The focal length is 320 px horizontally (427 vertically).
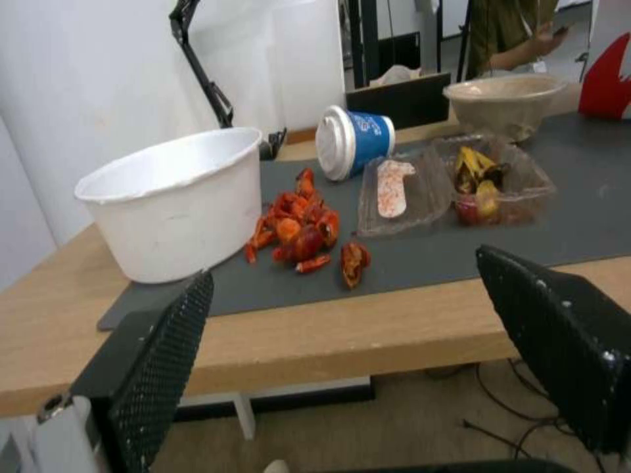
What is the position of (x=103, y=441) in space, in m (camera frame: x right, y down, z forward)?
(-0.046, 0.033, 0.069)

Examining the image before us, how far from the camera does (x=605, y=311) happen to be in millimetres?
76

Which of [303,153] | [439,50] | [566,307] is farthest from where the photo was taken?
[439,50]

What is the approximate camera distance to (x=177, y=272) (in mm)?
356

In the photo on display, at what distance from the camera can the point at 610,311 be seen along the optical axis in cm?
7.5

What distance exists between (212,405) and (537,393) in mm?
1200

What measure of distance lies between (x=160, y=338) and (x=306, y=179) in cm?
40.0

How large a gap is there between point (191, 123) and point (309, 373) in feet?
2.408

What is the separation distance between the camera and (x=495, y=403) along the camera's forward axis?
45.60 inches

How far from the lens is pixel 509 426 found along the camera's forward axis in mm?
1089

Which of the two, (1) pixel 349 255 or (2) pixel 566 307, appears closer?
(2) pixel 566 307

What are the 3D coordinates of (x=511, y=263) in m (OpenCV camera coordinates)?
(0.061, 0.005, 0.099)

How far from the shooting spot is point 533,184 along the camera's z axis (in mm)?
343

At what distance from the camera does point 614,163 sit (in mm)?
409

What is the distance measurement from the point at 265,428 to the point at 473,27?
65.03 inches

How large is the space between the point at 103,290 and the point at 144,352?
37.5cm

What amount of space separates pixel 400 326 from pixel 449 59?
2.311m

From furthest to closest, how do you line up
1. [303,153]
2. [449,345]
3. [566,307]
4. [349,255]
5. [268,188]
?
[303,153] > [268,188] > [349,255] > [449,345] > [566,307]

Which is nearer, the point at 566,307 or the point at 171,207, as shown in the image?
the point at 566,307

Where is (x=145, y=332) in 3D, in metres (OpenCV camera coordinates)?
(-0.045, 0.018, 0.085)

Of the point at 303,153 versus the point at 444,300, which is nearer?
the point at 444,300

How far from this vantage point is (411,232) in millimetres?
350

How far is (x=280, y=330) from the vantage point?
0.894ft
